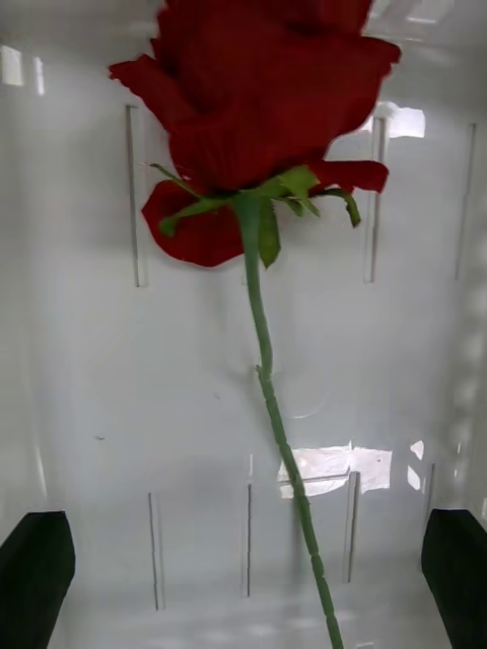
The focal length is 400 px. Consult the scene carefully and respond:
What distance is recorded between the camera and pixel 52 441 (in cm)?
18.5

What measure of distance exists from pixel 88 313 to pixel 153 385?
1.73 inches

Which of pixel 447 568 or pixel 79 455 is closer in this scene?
pixel 447 568

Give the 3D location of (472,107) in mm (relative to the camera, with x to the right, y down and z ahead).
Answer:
(108, -101, 182)

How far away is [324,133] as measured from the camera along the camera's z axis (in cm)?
12.2

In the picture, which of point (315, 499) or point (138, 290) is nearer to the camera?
point (138, 290)

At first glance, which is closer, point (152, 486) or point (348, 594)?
point (152, 486)

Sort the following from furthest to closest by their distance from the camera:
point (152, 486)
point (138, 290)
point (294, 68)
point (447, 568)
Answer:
point (152, 486) > point (138, 290) > point (294, 68) > point (447, 568)

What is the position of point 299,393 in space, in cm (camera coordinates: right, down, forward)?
(3.1, 3.4, 19.9)

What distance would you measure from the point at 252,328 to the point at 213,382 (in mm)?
32

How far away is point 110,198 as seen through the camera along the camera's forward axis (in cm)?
16.6

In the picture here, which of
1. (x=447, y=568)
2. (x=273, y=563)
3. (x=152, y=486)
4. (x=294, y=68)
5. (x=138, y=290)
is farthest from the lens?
(x=273, y=563)

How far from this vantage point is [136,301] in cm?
17.7

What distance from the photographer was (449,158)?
18.6cm

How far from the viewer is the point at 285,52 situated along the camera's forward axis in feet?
0.348

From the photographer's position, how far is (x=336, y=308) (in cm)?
19.2

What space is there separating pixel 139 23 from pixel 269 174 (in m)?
0.086

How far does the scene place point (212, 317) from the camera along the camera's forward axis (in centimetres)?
18.3

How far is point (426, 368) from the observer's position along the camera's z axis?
8.21 inches

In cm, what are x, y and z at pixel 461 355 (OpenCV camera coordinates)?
(11.8, 1.6, 21.0)

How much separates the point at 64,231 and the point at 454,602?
175 millimetres

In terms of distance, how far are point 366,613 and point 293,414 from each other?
0.472ft

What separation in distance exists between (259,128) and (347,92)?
3.0 centimetres
